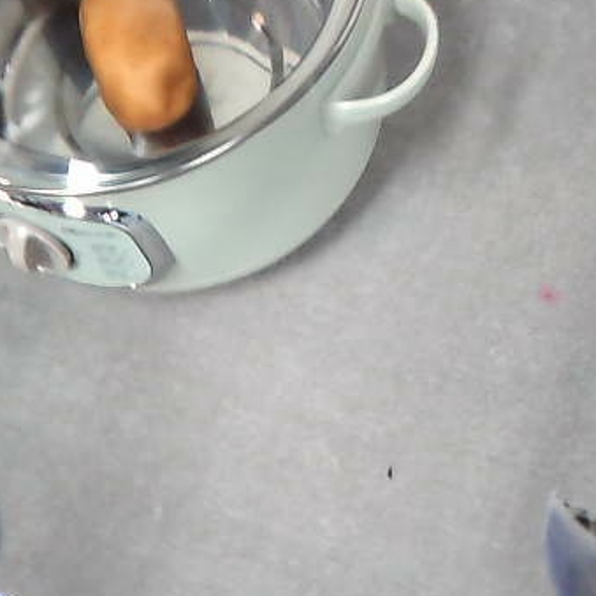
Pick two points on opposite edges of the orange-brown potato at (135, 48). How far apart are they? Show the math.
Physical span ≈ 4.9 cm
Endpoints: (91, 64), (184, 31)
Apparent span = √((184 - 91)² + (64 - 31)²) = 99 px
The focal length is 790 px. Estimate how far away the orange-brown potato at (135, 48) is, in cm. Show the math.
Distance from the camera = focal length × physical span / apparent span = 790 × 4.9 / 99 = 39.1 cm
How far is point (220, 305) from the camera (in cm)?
46.4
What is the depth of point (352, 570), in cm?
40.9
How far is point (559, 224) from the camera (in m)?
0.455
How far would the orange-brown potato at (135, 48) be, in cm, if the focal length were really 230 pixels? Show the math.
Distance from the camera = focal length × physical span / apparent span = 230 × 4.9 / 99 = 11.4 cm
